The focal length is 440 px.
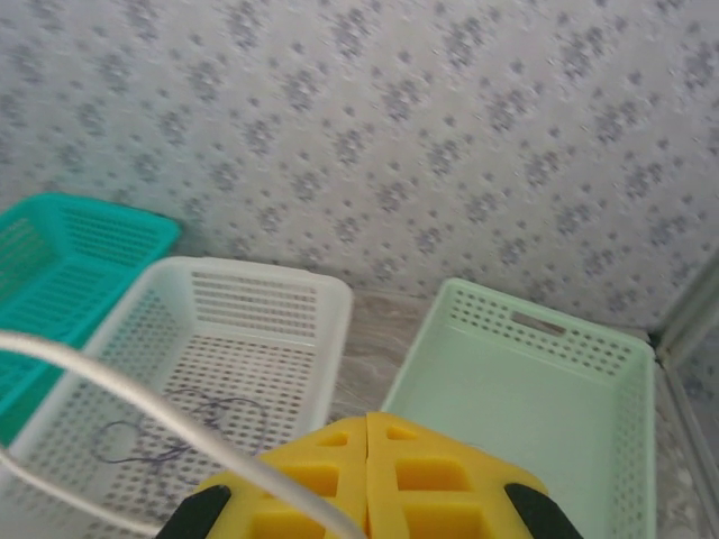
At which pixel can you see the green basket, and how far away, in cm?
[528, 393], 55.0 cm

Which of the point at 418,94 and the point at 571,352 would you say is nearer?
the point at 418,94

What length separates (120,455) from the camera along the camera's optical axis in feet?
1.555

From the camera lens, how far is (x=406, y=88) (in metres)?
0.481

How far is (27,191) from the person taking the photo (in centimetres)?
68.3

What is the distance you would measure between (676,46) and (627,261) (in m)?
0.271

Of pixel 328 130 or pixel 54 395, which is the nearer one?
pixel 54 395

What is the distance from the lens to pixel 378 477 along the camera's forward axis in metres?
0.065

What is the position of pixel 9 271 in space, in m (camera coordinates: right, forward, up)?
(-0.508, 0.628, -0.002)

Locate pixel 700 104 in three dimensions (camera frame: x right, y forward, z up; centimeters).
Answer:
(34.5, 44.2, 16.8)

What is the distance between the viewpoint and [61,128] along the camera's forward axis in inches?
23.32

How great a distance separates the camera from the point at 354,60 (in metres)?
0.470

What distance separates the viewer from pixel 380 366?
578 mm

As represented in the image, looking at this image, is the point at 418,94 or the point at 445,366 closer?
the point at 418,94

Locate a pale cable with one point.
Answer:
(114, 376)

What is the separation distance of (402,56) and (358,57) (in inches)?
1.84

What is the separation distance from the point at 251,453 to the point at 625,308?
1.822 ft

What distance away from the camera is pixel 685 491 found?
47.5cm

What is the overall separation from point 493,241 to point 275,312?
30.9 centimetres
